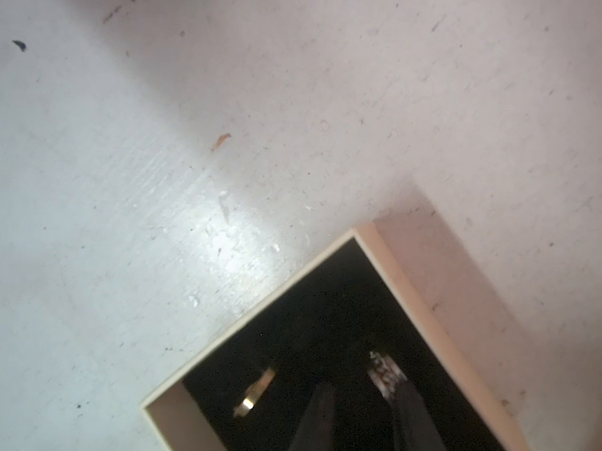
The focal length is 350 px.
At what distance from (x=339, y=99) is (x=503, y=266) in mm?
81

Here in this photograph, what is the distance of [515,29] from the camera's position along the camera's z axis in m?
0.108

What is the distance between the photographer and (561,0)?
0.103m

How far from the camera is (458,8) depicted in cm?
11.3

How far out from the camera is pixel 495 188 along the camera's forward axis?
0.113 metres

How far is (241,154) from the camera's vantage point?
142 mm

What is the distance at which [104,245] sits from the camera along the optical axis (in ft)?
0.535

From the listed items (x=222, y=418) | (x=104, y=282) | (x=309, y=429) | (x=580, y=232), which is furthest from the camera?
(x=104, y=282)

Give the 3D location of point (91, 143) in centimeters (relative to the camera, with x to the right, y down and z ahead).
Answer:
(-8.4, -3.3, 16.2)

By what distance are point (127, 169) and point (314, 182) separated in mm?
79

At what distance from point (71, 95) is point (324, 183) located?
114 mm

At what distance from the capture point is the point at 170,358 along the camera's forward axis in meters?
0.157

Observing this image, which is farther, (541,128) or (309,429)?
(541,128)

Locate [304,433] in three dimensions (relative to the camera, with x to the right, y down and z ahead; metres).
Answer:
(0.002, 0.041, 0.079)

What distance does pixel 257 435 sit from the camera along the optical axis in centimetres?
12.4

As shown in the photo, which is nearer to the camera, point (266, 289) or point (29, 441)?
point (266, 289)

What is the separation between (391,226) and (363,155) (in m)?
0.026

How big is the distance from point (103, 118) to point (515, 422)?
0.623 ft

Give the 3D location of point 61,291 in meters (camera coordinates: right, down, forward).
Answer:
(-0.098, 0.025, 0.171)

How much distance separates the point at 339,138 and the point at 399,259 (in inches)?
1.87

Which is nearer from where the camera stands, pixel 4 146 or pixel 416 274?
pixel 416 274

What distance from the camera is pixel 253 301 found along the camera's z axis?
144 mm

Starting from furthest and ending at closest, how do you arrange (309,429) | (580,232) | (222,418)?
(222,418)
(580,232)
(309,429)
